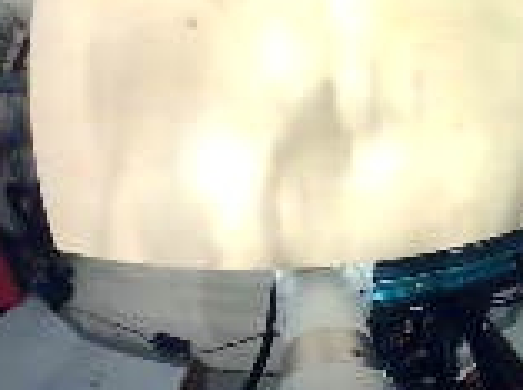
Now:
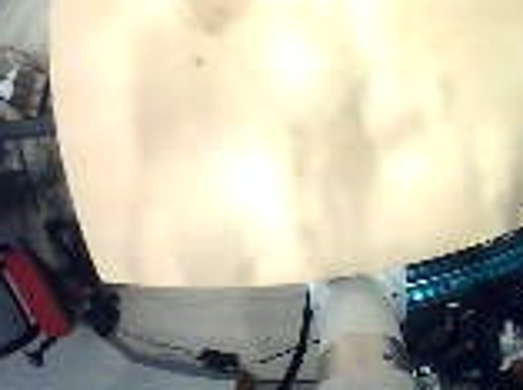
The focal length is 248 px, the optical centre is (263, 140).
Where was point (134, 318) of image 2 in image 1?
[88, 293]
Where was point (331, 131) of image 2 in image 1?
[317, 116]
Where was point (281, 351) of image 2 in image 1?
[234, 341]
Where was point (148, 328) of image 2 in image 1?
[101, 305]
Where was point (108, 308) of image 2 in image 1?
[61, 281]
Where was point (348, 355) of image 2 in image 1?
[316, 349]
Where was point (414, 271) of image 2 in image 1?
[380, 270]
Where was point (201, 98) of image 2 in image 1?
[188, 64]
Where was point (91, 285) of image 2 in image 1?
[46, 255]
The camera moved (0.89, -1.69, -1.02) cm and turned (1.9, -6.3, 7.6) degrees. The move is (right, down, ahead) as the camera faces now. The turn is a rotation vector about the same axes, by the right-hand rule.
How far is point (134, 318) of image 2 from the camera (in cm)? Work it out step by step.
Same point in image 1: (88, 293)
Lens distortion: too large to triangulate
Depth by eye ≈ 132.8 cm
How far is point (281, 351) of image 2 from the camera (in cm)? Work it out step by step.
Same point in image 1: (234, 341)
Lens distortion: too large to triangulate
Depth by eye ≈ 112.8 cm
